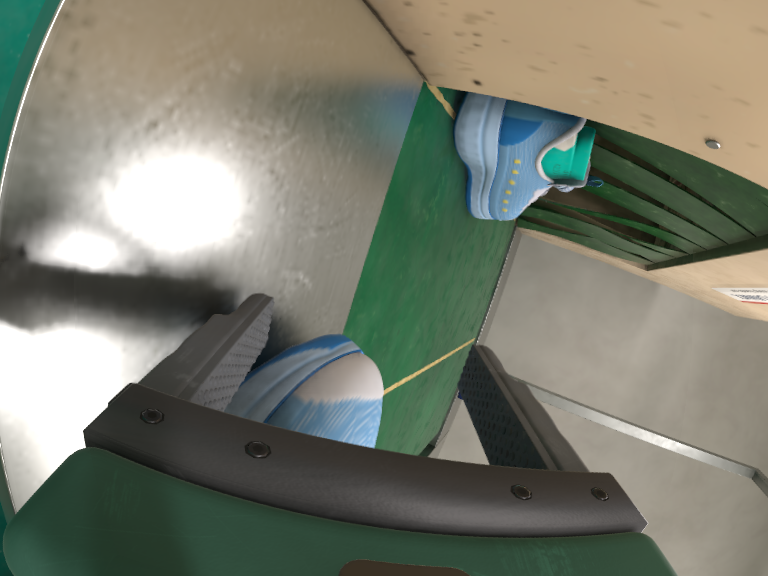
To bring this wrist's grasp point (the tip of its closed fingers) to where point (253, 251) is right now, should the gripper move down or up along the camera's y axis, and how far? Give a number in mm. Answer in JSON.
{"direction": "up", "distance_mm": 43}

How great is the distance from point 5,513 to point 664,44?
0.36 m

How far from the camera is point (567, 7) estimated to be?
4.84 inches

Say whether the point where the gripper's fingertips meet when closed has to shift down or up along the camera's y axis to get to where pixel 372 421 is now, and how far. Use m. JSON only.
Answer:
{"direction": "down", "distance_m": 0.044}

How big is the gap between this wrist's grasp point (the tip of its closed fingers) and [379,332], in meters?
0.19

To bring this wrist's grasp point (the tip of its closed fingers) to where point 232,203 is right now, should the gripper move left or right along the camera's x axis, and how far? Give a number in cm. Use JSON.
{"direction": "left", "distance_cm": 5.6}

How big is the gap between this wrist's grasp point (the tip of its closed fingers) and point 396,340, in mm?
243

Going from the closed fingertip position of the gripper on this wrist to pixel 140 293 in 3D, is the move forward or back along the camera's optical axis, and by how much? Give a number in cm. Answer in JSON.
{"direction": "back", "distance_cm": 5.7}

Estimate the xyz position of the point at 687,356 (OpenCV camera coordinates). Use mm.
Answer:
(1135, 256, 1156)

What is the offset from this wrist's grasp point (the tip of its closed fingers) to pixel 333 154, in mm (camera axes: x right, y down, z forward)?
(-20, -98, 18)

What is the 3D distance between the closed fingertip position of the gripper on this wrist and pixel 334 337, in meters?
0.03

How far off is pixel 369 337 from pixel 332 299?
0.352 ft

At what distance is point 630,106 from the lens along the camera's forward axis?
0.588ft

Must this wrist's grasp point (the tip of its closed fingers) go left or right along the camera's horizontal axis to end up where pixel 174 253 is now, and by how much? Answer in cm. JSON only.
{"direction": "left", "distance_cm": 7.3}

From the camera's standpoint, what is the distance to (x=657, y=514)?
3.806ft

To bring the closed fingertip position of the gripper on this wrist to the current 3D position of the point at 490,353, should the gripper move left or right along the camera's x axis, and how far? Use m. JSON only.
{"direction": "right", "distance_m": 0.056}

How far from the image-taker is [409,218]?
0.34m

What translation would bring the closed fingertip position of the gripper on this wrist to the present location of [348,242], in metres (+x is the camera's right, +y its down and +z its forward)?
(-0.016, -0.055, 0.065)

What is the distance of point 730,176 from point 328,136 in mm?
321

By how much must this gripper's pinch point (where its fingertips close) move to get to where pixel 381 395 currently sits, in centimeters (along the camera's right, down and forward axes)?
(0.6, 3.2, 2.5)
